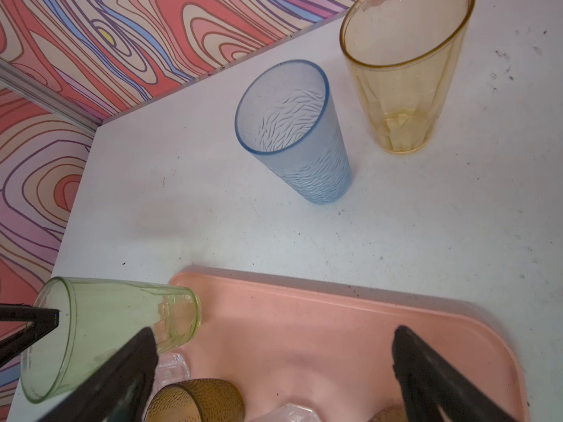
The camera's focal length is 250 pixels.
**Question:** If I add a logo on one half, which half makes it overlap the amber tumbler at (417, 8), right or left?
**Answer:** Right

**Question:** If a plan requires the amber tumbler to be left of the gripper in the camera view, is that requirement met?
**Answer:** No

